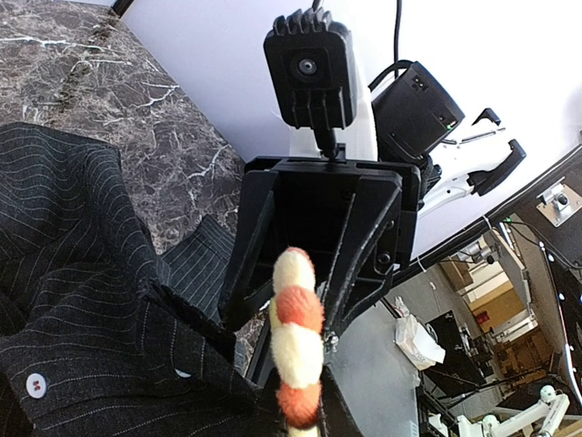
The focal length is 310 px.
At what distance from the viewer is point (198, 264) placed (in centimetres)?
38.3

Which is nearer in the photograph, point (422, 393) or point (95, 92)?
point (95, 92)

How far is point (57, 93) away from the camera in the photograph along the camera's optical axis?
324mm

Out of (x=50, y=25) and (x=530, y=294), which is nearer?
(x=50, y=25)

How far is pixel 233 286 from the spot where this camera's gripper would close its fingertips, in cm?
4.5

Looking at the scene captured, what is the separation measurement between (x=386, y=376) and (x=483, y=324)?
5539mm

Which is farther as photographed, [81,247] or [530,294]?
[530,294]

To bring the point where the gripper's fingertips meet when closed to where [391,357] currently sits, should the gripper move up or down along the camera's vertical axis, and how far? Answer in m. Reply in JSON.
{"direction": "down", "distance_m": 0.289}

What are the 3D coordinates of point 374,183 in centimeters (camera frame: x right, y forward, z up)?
(4.1, 14.2, 1.6)

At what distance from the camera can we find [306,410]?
2.31 inches

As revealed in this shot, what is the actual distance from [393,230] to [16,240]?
0.888 ft

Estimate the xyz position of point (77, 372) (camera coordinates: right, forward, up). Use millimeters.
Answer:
(-99, 113, -74)

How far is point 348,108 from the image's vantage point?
131 mm

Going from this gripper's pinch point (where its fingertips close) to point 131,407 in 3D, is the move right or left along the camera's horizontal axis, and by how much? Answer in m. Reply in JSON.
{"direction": "left", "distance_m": 0.073}

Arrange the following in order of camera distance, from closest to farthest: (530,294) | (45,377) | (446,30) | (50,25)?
1. (45,377)
2. (50,25)
3. (446,30)
4. (530,294)

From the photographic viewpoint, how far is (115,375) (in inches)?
4.87

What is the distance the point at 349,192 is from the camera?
0.511ft

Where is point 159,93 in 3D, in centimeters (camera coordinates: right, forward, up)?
(-24.1, 53.4, 23.7)

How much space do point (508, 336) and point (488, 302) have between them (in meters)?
0.775

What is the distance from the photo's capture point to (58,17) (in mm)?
381

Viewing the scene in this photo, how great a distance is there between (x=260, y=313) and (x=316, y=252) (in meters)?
0.285

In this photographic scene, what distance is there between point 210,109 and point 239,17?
8.60 inches

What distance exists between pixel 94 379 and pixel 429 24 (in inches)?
28.10

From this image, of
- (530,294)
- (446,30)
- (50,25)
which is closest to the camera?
(50,25)

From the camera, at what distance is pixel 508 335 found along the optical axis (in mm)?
4206

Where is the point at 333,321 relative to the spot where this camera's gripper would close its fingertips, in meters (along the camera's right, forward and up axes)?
(0.014, 0.013, 0.017)

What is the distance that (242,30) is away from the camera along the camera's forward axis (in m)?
0.582
